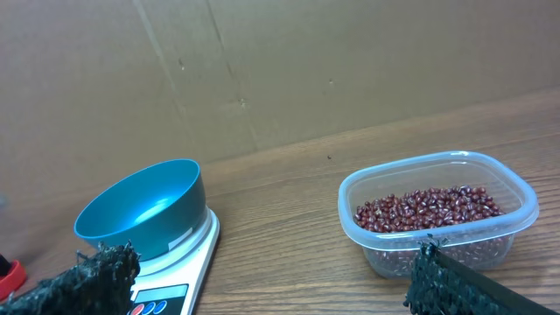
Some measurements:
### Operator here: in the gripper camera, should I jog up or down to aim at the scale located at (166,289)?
down

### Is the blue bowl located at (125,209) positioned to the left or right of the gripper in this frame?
left

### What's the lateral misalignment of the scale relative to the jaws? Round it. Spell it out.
thirteen centimetres left

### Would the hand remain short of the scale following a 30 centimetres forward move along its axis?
no

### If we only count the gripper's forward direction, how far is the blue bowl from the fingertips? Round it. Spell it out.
twenty-eight centimetres

